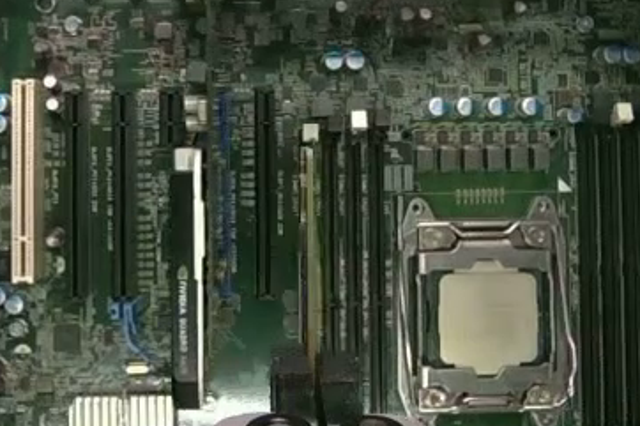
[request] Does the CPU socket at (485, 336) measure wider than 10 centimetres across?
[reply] No
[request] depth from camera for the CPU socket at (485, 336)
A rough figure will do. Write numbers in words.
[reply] Thirty centimetres
